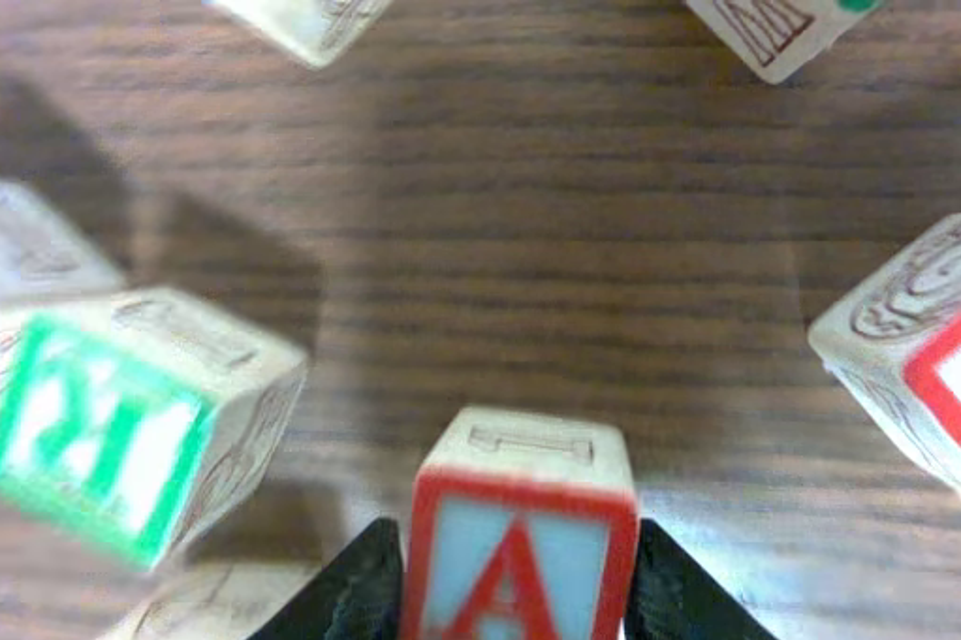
Would someone who claims the cube seen at [153, 392] lies left of the image centre be mistaken?
no
If you had to nudge the cube seen at [153, 392] into the gripper's reach, which direction, left or right, in the camera frame would you nudge it?
right
